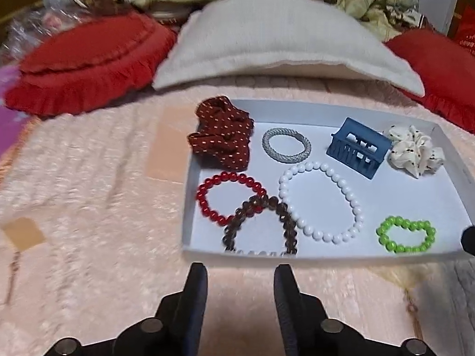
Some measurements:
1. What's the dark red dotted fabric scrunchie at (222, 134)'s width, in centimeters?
6 centimeters
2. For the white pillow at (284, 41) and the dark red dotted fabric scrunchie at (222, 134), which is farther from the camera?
The white pillow
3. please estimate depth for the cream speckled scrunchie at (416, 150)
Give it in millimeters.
292 millimeters
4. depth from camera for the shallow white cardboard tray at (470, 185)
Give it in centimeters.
27 centimeters
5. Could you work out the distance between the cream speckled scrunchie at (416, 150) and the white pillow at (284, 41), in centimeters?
24 centimeters
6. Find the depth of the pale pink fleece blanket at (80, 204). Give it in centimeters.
27 centimeters
